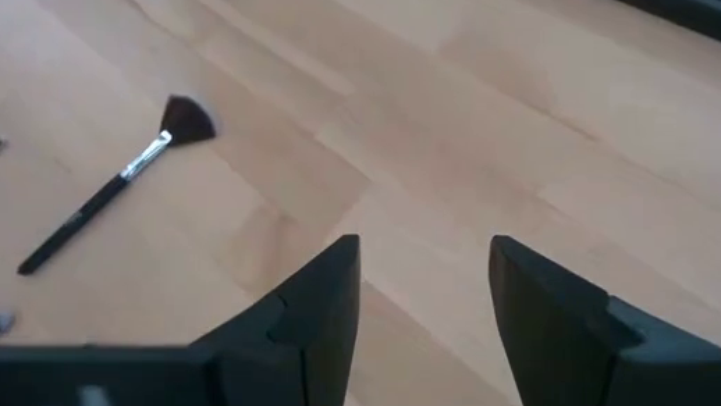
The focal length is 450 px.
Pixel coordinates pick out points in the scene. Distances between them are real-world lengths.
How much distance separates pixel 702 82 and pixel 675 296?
0.130 metres

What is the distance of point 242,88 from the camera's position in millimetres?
320

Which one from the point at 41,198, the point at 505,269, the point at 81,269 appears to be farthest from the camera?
the point at 41,198

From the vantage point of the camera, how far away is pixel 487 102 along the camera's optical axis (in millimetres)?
275

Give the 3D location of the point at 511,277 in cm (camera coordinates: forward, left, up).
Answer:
(9.1, -3.1, -1.5)

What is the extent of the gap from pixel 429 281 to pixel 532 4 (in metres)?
0.201

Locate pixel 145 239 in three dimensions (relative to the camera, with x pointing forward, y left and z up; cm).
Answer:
(28.8, 13.3, -2.3)

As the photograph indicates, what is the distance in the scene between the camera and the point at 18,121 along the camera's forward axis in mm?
352

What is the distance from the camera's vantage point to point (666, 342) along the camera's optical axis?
0.059 metres

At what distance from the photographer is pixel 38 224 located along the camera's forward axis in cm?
31.0

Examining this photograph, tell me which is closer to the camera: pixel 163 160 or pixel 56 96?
pixel 163 160

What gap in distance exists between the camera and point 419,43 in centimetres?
30.3

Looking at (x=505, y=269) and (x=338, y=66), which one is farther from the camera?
(x=338, y=66)

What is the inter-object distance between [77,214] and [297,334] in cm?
29.3

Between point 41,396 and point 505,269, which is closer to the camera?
point 41,396

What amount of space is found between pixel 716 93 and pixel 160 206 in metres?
0.341

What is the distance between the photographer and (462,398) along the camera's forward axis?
21.7 centimetres

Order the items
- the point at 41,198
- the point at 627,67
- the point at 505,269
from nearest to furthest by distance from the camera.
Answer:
the point at 505,269, the point at 627,67, the point at 41,198

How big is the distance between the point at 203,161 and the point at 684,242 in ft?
0.927

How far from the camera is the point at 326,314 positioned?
0.223 feet

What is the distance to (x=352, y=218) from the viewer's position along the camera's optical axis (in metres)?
0.264

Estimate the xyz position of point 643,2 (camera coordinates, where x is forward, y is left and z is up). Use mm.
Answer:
(275, -181, 128)

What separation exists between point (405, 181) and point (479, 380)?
0.373ft
